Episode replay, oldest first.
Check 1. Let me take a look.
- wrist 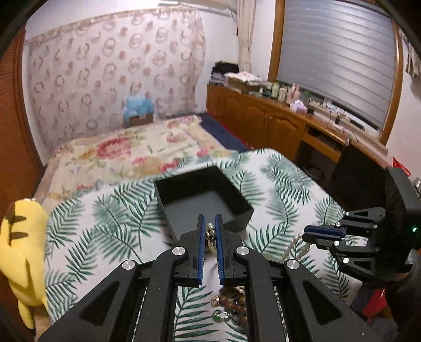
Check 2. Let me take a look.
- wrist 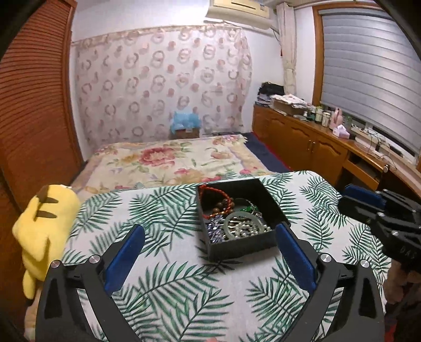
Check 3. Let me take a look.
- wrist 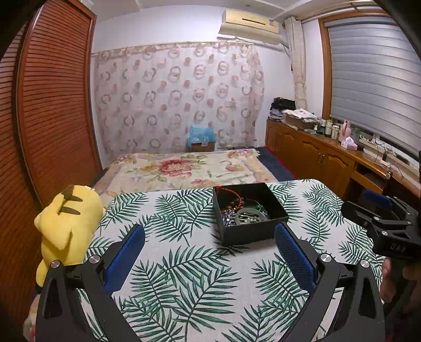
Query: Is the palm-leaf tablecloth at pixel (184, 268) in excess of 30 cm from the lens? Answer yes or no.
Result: no
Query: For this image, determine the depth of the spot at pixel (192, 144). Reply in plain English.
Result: Looks like 199 cm.
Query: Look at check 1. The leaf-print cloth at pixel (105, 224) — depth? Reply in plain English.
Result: Its depth is about 25 cm.
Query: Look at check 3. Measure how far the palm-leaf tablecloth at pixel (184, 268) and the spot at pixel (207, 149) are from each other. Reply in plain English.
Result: roughly 182 cm
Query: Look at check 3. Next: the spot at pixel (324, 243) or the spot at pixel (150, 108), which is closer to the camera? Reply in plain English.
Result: The spot at pixel (324, 243) is in front.
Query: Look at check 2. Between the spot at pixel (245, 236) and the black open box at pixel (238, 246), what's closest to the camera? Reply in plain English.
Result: The black open box at pixel (238, 246), I think.
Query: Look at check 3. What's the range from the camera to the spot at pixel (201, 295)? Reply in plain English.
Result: It's 20 cm away.
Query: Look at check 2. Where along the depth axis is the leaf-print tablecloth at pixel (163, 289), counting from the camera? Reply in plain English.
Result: The leaf-print tablecloth at pixel (163, 289) sits about 18 cm away.
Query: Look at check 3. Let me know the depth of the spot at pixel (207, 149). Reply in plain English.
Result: Roughly 199 cm.
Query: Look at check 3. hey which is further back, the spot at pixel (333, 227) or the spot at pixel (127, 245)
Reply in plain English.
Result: That's the spot at pixel (333, 227).
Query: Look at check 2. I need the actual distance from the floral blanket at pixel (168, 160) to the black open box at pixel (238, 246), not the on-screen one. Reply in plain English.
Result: approx 97 cm
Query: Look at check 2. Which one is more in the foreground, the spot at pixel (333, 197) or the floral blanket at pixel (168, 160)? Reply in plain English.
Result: Looks like the spot at pixel (333, 197).
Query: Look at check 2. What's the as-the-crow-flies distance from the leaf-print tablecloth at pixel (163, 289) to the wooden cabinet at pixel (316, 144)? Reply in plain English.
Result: It's about 156 cm.
